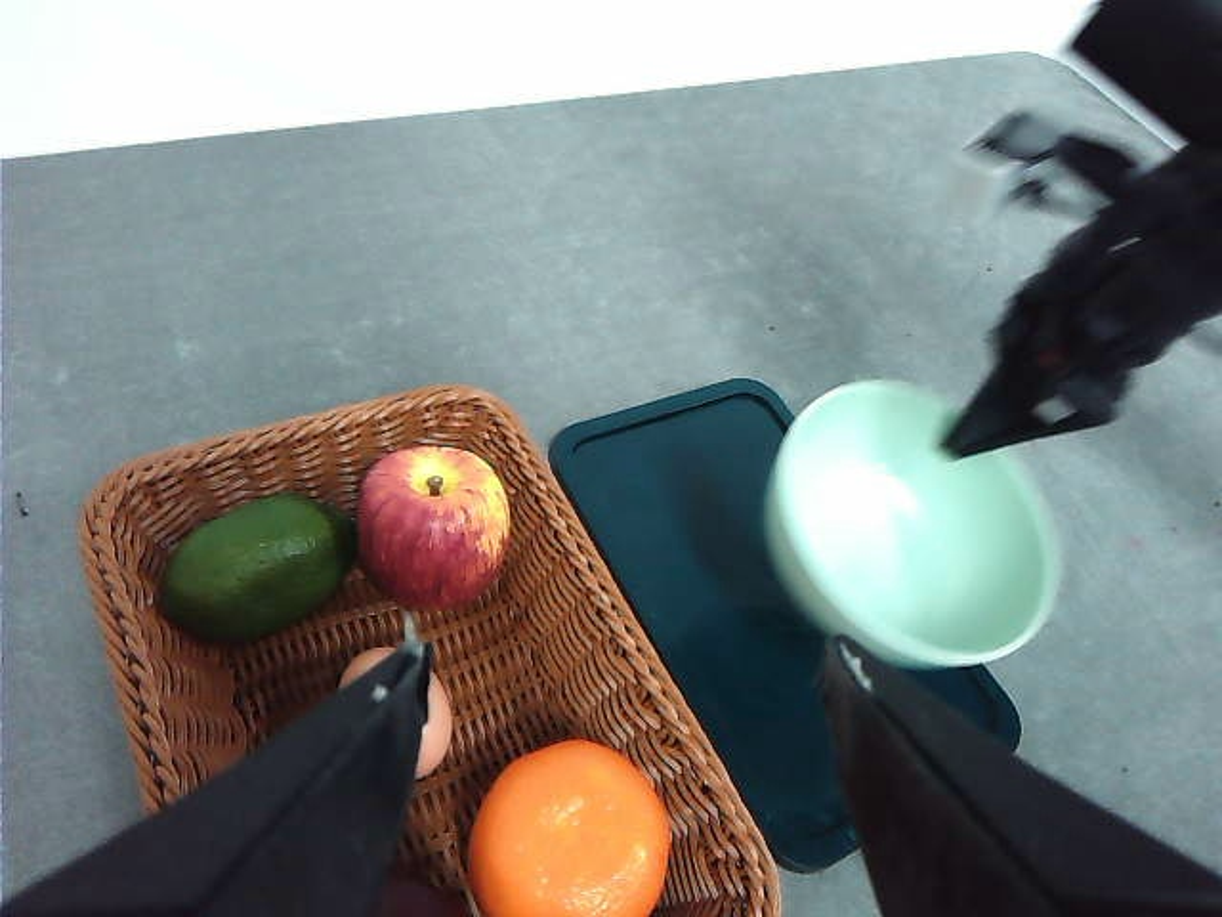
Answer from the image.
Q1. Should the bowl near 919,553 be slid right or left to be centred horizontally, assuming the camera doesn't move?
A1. left

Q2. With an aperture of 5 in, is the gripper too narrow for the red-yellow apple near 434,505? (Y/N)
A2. N

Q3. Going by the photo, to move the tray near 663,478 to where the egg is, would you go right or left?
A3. left

